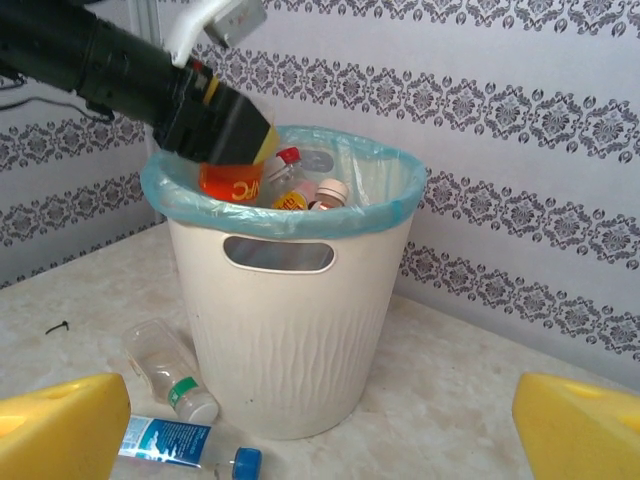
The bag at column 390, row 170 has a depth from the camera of forty-six centimetres.
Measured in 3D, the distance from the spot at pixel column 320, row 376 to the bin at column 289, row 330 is eight centimetres.
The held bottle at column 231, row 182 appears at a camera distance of thirty-three centimetres.
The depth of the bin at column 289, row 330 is thirty-six centimetres.
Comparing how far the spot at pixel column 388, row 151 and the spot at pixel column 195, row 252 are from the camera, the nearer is the spot at pixel column 195, row 252.
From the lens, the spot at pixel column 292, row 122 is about seventy-one centimetres away.
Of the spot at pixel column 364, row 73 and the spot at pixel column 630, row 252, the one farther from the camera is the spot at pixel column 364, row 73.
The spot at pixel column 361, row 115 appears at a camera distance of sixty-four centimetres.
